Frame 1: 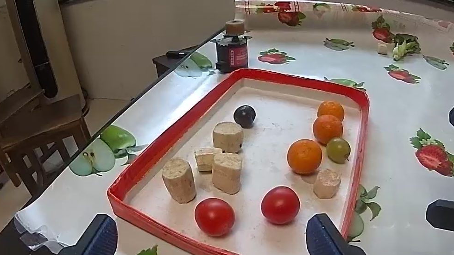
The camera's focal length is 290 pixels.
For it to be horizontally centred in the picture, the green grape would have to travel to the left.
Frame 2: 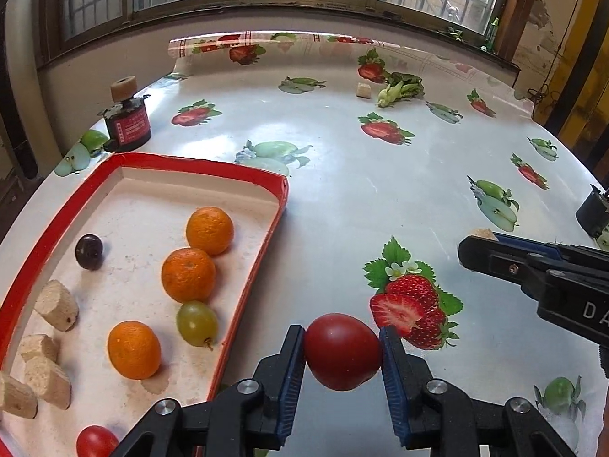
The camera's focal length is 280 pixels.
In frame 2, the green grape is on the left.
